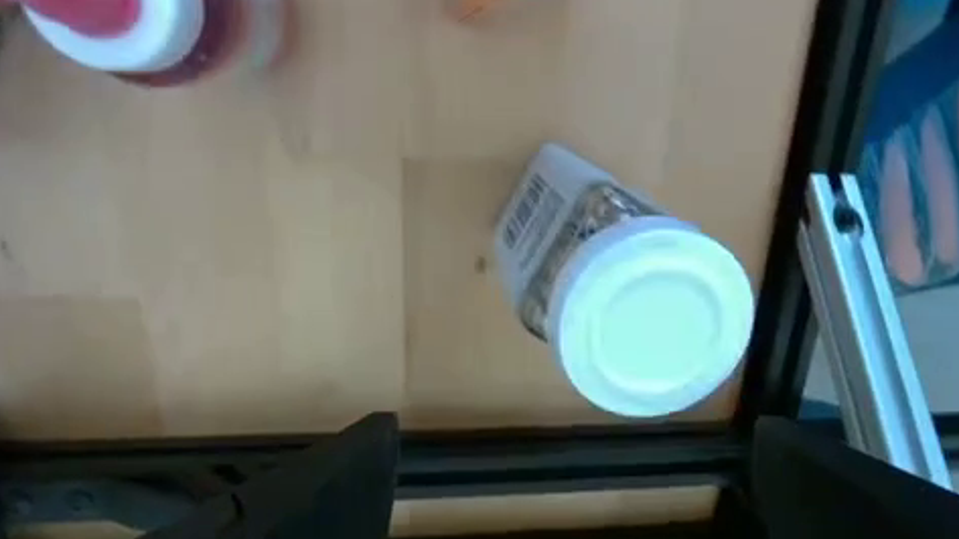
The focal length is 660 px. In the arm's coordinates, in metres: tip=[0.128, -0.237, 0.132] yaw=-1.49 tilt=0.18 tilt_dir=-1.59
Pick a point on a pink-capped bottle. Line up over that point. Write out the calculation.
Pink-capped bottle: pixel (167, 21)
Going straight down, the gripper lands at: (473, 243)
Offset right in the image ≈ -0.065 m
Offset up in the image ≈ 0.067 m
Image right, in the arm's axes = (cos(yaw), sin(yaw)) = (cos(-1.49), sin(-1.49)) = (0.081, -0.997)
Image up, in the arm's axes = (-sin(yaw), cos(yaw)) = (0.997, 0.081)
Move = offset right · image right + offset up · image up = -0.065 · (0.081, -0.997) + 0.067 · (0.997, 0.081) = (0.062, 0.070) m
Target = tip + move = (0.128, -0.237) + (0.062, 0.070) = (0.190, -0.167) m
Distance to move = √(0.062² + 0.070²) = 0.094 m
Already lined up (within 0.02 m)? 0.094 ≥ 0.02, so no
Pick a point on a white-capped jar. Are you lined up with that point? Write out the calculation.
White-capped jar: pixel (625, 284)
Going straight down, the gripper lands at: (473, 243)
Offset right in the image ≈ 0.020 m
Offset up in the image ≈ 0.015 m (as if seen from straight overhead; perspective puts the point's pixel below the landing spot)
Image right, in the arm's axes = (cos(yaw), sin(yaw)) = (cos(-1.49), sin(-1.49)) = (0.081, -0.997)
Image up, in the arm's axes = (-sin(yaw), cos(yaw)) = (0.997, 0.081)
Move = offset right · image right + offset up · image up = 0.020 · (0.081, -0.997) + 0.015 · (0.997, 0.081) = (0.017, -0.019) m
Target = tip + move = (0.128, -0.237) + (0.017, -0.019) = (0.145, -0.256) m
Distance to move = √(0.017² + (-0.019)²) = 0.025 m
Lined up (within 0.02 m)? 0.025 ≥ 0.02, so no
